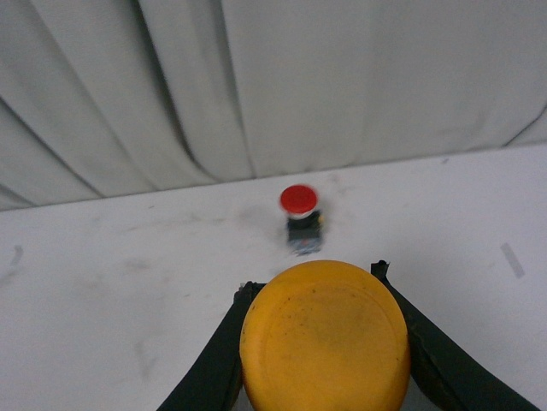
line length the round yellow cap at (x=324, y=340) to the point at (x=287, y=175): 40.5 cm.
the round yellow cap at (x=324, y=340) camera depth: 7.0 cm.
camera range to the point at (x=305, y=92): 35.0 cm.
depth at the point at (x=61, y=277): 42.4 cm.
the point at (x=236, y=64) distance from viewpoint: 32.3 cm.
